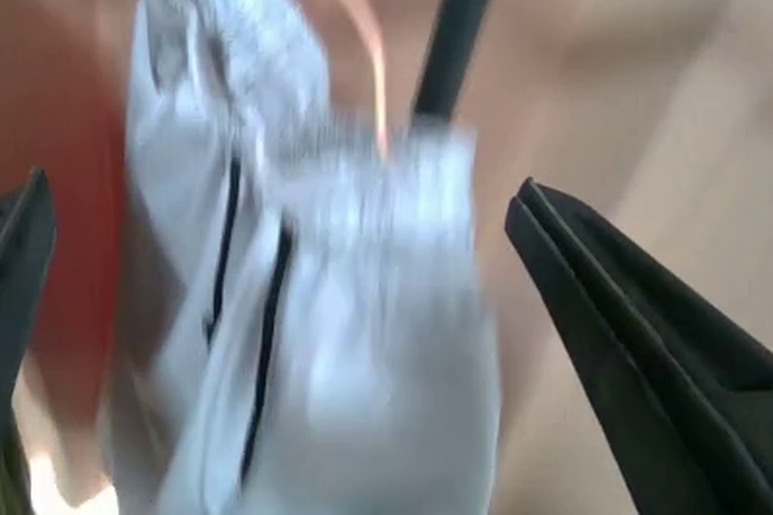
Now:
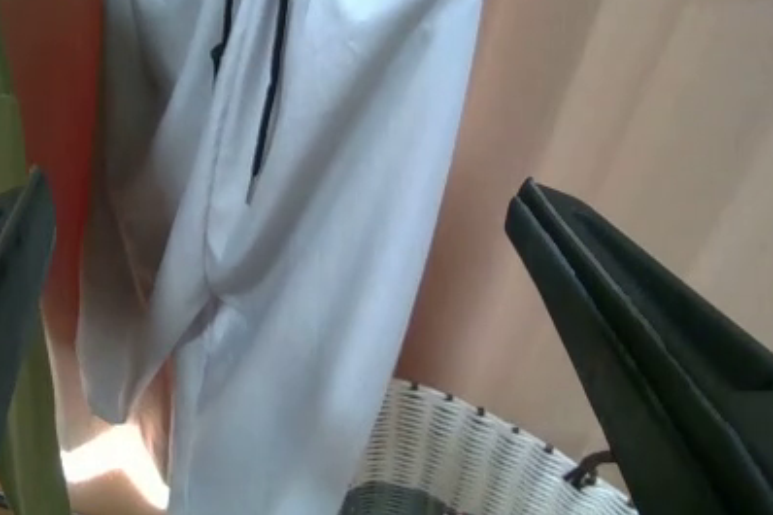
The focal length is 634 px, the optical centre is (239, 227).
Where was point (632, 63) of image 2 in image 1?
[673, 202]
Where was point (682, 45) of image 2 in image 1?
[730, 188]
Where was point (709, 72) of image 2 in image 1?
[758, 215]
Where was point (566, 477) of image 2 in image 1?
out of view
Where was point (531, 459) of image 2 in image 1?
out of view
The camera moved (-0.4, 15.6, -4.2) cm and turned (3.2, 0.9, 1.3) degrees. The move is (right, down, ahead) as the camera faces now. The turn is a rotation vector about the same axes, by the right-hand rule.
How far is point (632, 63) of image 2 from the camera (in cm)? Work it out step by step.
Match in image 1: (673, 202)
Lens distortion: small
With the camera's turn undone = (673, 202) rotated by (-3.2, -0.9, -1.3) degrees = (658, 228)
Disparity in y = 228 - 63 = 165 px
Pixels from centre = 228 - 227 = 1 px
Depth = (focal length * move down - pixels from centre * move ahead) / disparity = (634 * 15.6 - 1 * (-4.2)) / 165 = (9890.4 - (-4.2)) / 165 = 9894.6 / 165 = 60.0 cm
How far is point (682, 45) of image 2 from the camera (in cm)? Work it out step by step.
Match in image 1: (730, 188)
Lens distortion: small
With the camera's turn undone = (730, 188) rotated by (-3.2, -0.9, -1.3) degrees = (713, 213)
Disparity in y = 213 - 45 = 168 px
Pixels from centre = 213 - 227 = -14 px
Depth = (focal length * move down - pixels from centre * move ahead) / disparity = (634 * 15.6 - (-14) * (-4.2)) / 168 = (9890.4 - 58.8) / 168 = 9831.6 / 168 = 58.5 cm
